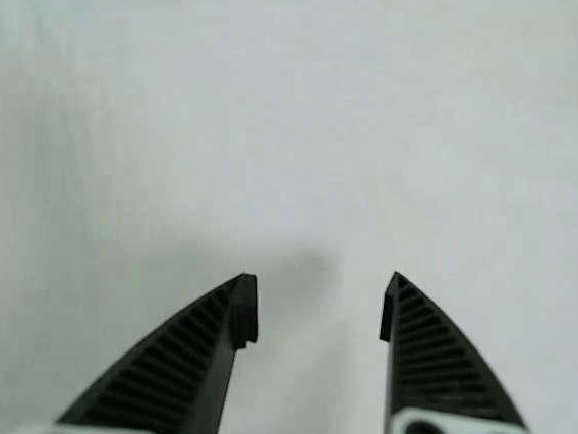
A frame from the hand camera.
camera proximity pixel (342, 190) vs pixel (399, 394)	Pixel (399, 394).
pixel (559, 362) depth value	14.3 centimeters.
camera-nearest of pixel (196, 353) and pixel (162, 220)	Pixel (196, 353).
pixel (9, 283) depth estimate	17.6 centimeters.
sensor-to-pixel (289, 385) distance	15.6 centimeters.
